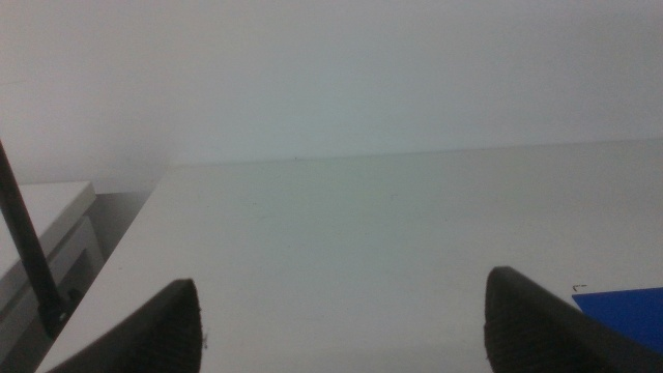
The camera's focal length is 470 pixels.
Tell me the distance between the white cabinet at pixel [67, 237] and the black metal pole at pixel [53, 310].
14.5 centimetres
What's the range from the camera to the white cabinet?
56.5 centimetres
